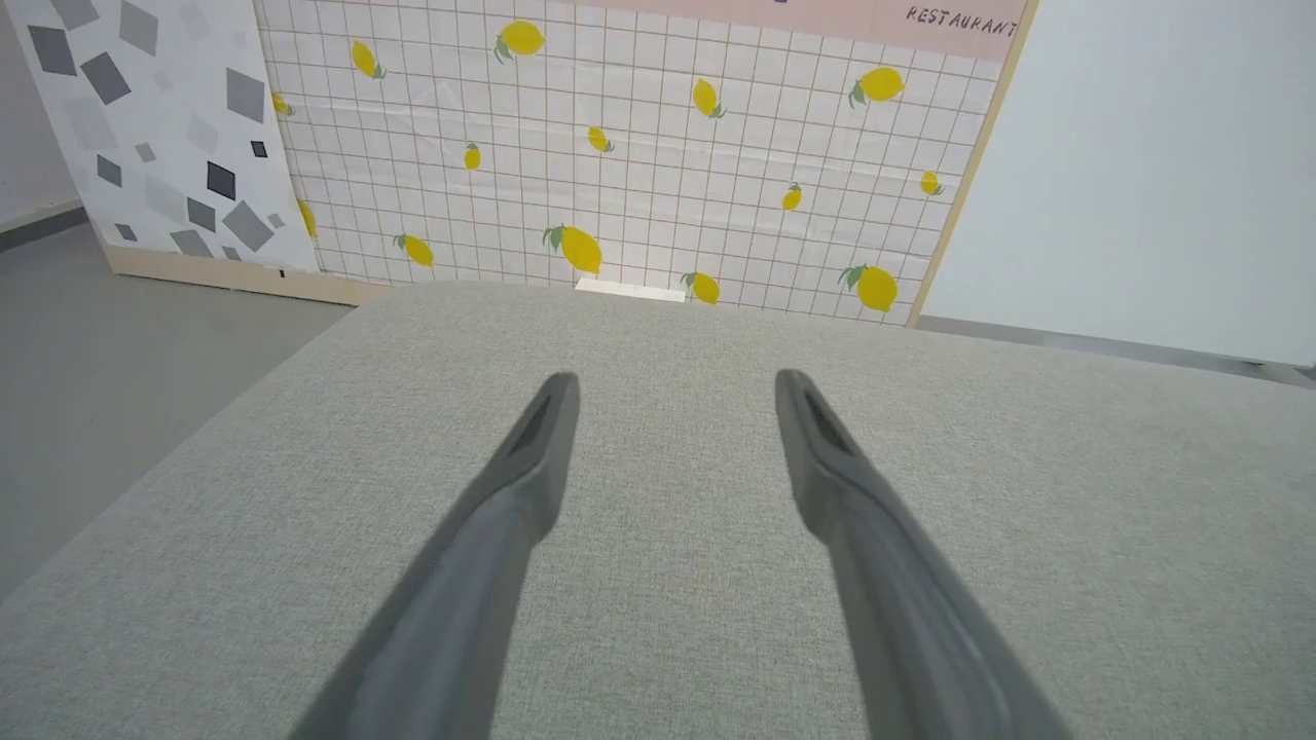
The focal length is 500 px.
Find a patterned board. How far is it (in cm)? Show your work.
Location: (537, 142)
Edge pixels: (280, 127), (959, 181)
Size in pixels = sqrt((959 - 280)^2 + (181 - 127)^2) = 681 px
Actual size: about 125.4 cm
Depth = focal length * actual size / size in pixels = 500 * 125.4 / 681 = 92.1 cm
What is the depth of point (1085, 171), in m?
1.01
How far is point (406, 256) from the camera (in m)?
1.05
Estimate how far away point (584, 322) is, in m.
0.44
